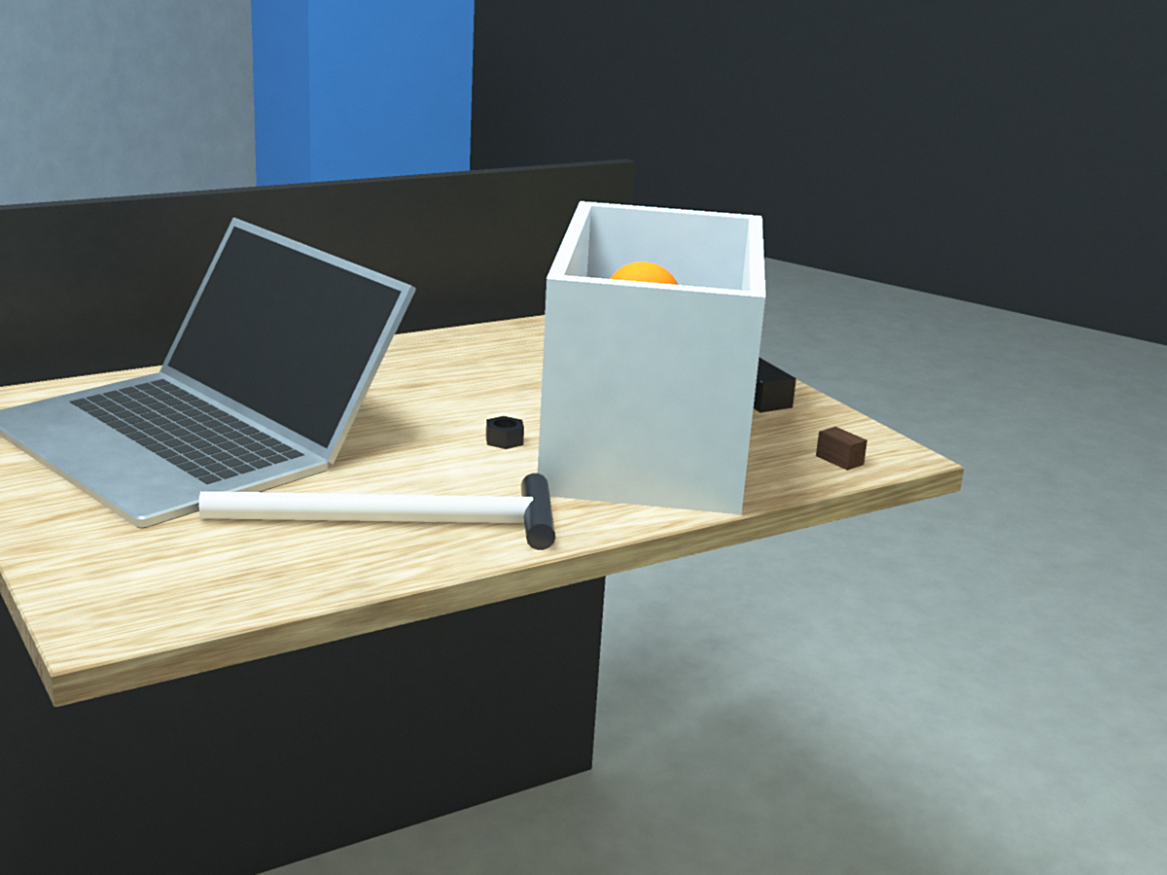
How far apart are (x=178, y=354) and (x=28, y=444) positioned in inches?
9.29

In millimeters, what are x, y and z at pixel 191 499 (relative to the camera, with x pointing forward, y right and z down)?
(1359, -362, 57)

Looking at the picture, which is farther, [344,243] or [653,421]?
[344,243]

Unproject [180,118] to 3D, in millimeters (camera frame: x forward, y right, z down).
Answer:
(5015, -1371, -1087)

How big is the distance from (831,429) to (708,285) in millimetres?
215

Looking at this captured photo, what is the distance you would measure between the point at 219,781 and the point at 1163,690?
68.38 inches

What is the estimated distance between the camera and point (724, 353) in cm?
136.2

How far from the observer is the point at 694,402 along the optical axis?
4.540 feet

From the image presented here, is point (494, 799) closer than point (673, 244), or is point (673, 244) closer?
point (673, 244)

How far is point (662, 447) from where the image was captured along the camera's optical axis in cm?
140.5

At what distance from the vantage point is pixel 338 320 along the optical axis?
1.51 m

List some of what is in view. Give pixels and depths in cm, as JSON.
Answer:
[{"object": "hammer", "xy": [395, 508], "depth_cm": 135.1}, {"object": "block", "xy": [841, 448], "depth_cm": 153.6}]

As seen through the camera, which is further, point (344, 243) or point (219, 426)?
point (344, 243)

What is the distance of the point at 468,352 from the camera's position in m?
1.80

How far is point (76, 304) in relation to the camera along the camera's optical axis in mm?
1699

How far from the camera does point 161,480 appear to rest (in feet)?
4.56

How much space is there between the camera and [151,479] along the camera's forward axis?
139.2 cm

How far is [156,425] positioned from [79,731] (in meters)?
0.59
